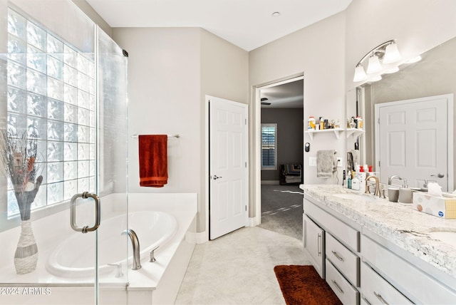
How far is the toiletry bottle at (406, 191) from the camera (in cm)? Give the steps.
Opposite edges: (405, 179), (404, 203)
Physical span ≈ 17.1 cm
Span in pixels = √((405 − 404)² + (203 − 179)²) = 24 px
Focal length ≈ 230 px
Distance = focal length × physical span / span in pixels = 230 × 17.1 / 24 = 163.9 cm
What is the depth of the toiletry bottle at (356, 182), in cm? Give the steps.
Opposite edges: (356, 177), (355, 190)
Physical span ≈ 12.1 cm
Span in pixels = √((356 − 355)² + (190 − 177)²) = 13 px
Distance = focal length × physical span / span in pixels = 230 × 12.1 / 13 = 214.1 cm
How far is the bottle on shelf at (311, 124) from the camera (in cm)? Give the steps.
Opposite edges: (311, 116), (311, 129)
Physical span ≈ 16.3 cm
Span in pixels = 129 − 116 = 13 px
Distance = focal length × physical span / span in pixels = 230 × 16.3 / 13 = 288.4 cm
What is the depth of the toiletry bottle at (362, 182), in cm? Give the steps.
Opposite edges: (362, 172), (360, 191)
Physical span ≈ 17.2 cm
Span in pixels = √((362 − 360)² + (191 − 172)²) = 19 px
Distance = focal length × physical span / span in pixels = 230 × 17.2 / 19 = 208.2 cm
